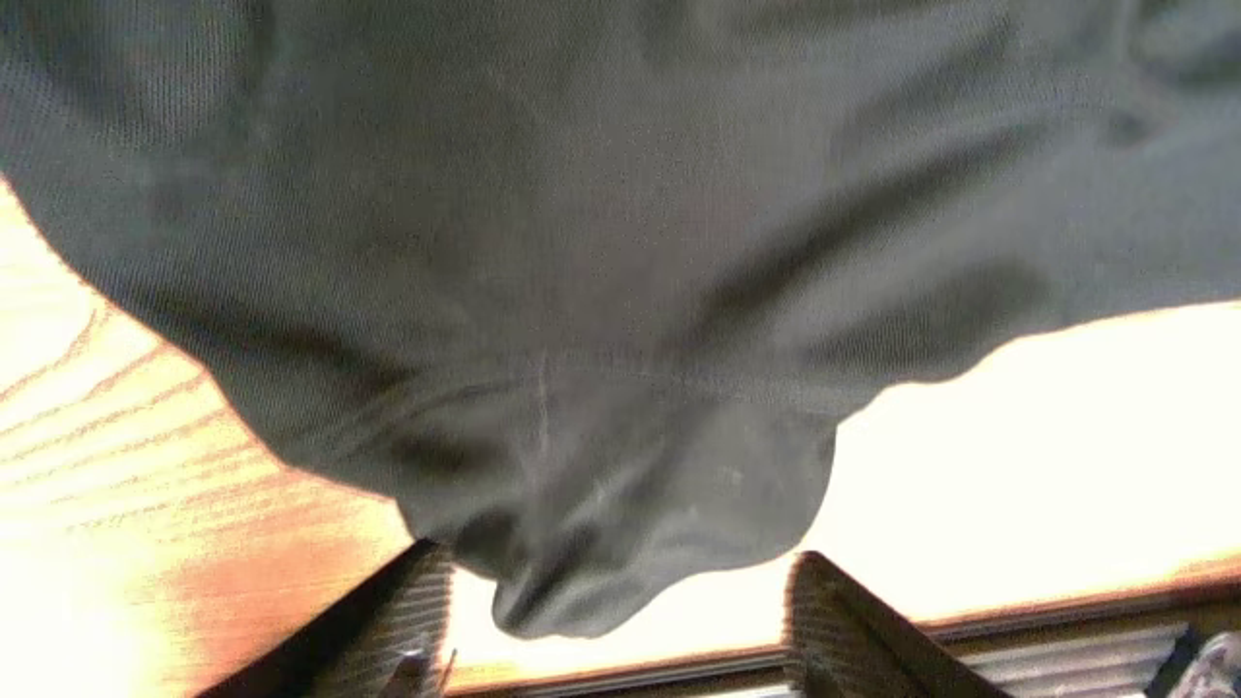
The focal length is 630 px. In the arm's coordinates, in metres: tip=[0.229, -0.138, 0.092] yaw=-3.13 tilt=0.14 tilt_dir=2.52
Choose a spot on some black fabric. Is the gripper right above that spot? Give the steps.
Black fabric: at (545, 243)
Where the gripper would land: (580, 286)
Offset right in the picture ≈ -0.010 m
Offset up in the picture ≈ 0.013 m
Picture right, in the arm's axes = (cos(yaw), sin(yaw)) = (cos(-3.13), sin(-3.13)) = (-1.000, -0.012)
Picture up, in the arm's axes = (-sin(yaw), cos(yaw)) = (0.012, -1.000)
Move = offset right · picture right + offset up · picture up = -0.010 · (-1.000, -0.012) + 0.013 · (0.012, -1.000) = (0.010, -0.013) m
New position = tip + move = (0.229, -0.138) + (0.010, -0.013) = (0.239, -0.151) m
Distance to move = √(0.010² + (-0.013)²) = 0.016 m
Lined up (within 0.02 m)? 0.016 < 0.02, so yes
